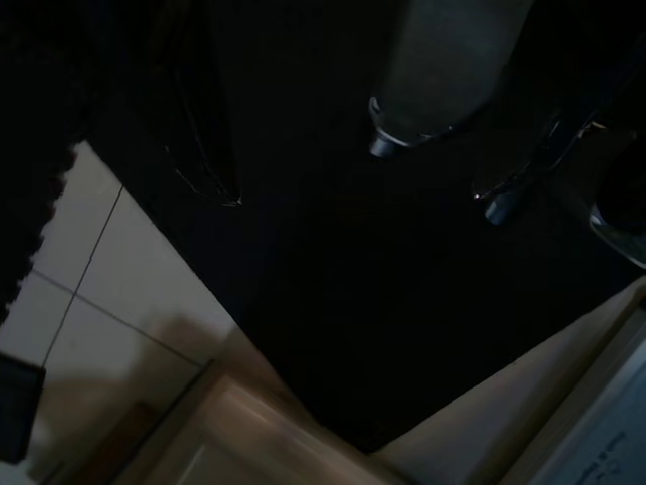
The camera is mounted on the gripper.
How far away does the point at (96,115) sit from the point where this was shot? Somewhere near 69.9 cm.
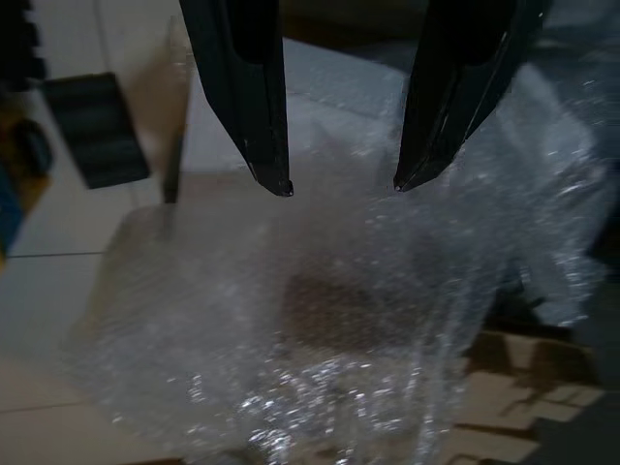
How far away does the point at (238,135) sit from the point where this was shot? Somewhere near 8.1 cm.
